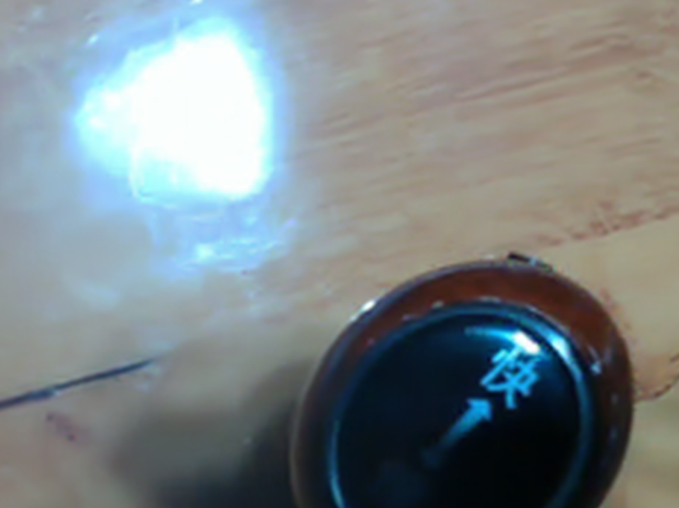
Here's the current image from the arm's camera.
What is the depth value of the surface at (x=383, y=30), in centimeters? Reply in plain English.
Measured from the camera, the surface at (x=383, y=30) is 43.5cm away.
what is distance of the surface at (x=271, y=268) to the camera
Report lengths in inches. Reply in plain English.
Along the camera's viewing axis, the surface at (x=271, y=268) is 16.9in out.
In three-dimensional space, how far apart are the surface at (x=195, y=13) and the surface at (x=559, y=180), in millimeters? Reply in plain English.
A string stretched from the surface at (x=195, y=13) to the surface at (x=559, y=180) would measure 130mm.
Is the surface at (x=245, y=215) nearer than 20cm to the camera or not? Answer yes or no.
No
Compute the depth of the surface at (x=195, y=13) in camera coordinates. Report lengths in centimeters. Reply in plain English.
The camera sees the surface at (x=195, y=13) at a depth of 42.7cm.
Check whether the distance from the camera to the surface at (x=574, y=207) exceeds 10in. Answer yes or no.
Yes
